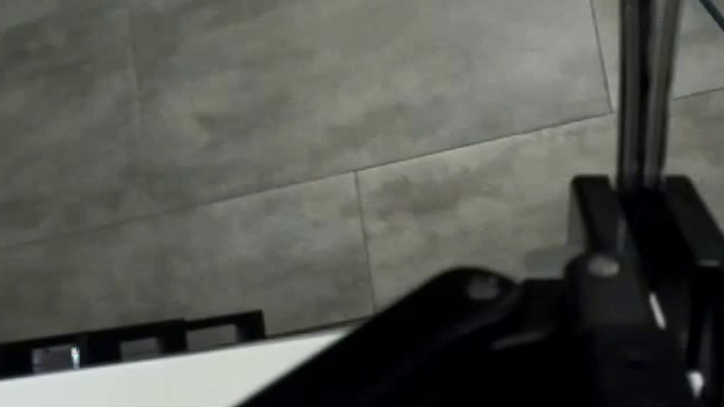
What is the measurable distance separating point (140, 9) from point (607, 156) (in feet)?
3.221

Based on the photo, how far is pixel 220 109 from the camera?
161.5 centimetres

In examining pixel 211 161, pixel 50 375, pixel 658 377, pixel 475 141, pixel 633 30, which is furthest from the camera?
pixel 211 161

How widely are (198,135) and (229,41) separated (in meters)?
0.187

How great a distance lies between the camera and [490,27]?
1.344 metres

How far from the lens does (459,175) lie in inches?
53.85

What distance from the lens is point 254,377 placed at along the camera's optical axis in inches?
19.52

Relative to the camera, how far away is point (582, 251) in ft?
0.454

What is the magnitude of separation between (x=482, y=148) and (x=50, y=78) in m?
0.978

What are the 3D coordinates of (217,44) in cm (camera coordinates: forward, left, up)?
(162.6, 26.6, 30.0)

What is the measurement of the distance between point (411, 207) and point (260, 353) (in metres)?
0.928

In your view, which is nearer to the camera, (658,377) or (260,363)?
(658,377)

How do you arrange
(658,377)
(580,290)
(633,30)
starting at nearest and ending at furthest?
(658,377) < (580,290) < (633,30)

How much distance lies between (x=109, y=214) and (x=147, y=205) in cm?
9.7

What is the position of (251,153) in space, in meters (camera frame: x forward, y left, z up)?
(1.578, 0.195, 0.093)

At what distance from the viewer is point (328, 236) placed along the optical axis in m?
1.490

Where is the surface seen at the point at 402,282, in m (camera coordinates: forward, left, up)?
(1.415, -0.069, -0.130)

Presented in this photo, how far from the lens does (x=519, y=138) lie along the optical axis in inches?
51.78

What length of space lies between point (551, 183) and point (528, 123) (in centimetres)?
10.2

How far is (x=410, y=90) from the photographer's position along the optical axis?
1415 millimetres

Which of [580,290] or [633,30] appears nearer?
[580,290]

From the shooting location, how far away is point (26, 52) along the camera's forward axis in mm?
1880

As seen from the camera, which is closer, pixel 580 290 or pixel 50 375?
pixel 580 290
